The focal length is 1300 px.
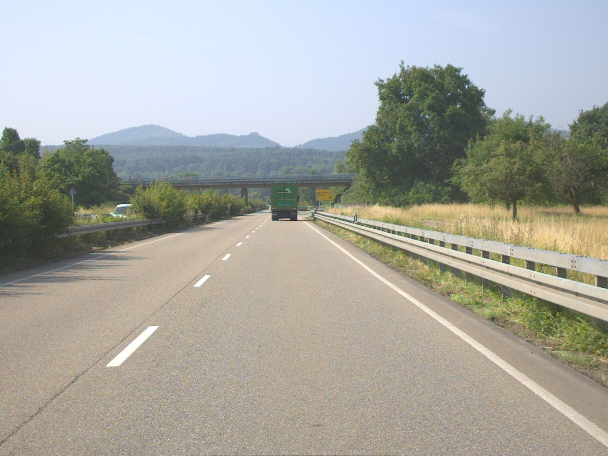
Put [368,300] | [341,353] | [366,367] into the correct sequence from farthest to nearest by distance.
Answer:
[368,300]
[341,353]
[366,367]

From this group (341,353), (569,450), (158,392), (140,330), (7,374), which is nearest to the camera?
(569,450)

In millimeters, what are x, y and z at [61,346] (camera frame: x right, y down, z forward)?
(-2553, 1240, 13679)

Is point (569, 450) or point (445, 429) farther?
point (445, 429)

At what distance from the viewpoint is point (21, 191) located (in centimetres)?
3133

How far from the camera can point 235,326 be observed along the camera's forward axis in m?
16.1

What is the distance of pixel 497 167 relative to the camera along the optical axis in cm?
7729

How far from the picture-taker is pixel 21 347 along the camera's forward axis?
13.6 metres

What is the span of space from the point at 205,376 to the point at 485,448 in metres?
3.87

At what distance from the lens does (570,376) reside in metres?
11.7

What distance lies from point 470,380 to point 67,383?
3488 mm

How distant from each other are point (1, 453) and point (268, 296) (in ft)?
44.2

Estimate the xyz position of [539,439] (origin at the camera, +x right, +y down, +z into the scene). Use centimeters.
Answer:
(156, 139, 862)

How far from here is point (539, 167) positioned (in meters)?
77.2

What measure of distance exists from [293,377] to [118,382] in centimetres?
157

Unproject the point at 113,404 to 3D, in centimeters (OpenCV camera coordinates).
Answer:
(-143, 132, 977)

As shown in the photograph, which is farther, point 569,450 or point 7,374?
point 7,374

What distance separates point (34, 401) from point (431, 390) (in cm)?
322

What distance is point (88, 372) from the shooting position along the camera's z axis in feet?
38.3

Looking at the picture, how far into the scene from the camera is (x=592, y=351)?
13978 millimetres

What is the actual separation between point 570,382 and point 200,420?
11.9 ft

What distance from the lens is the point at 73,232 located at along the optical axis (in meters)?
38.0
